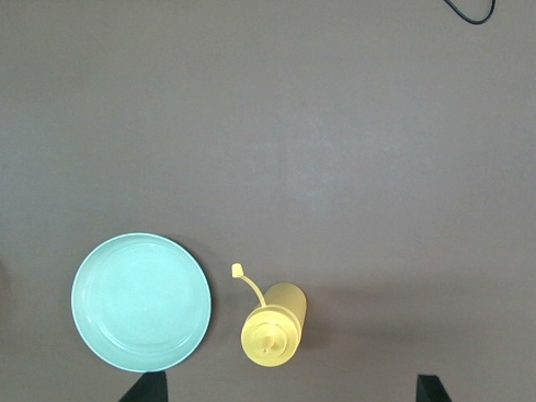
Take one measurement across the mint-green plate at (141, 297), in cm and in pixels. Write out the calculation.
Physical size ≈ 19.5 cm
Opposite edges: (71, 302), (209, 302)
Apparent size = 209 - 71 = 138 px
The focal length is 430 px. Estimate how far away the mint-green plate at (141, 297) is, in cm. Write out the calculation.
Depth = focal length * physical size / apparent size = 430 * 19.5 / 138 = 60.8 cm
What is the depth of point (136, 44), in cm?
59.6
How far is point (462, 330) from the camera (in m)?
0.610
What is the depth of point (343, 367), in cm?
61.7
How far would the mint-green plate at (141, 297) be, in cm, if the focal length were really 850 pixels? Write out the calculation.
Depth = focal length * physical size / apparent size = 850 * 19.5 / 138 = 120.1 cm
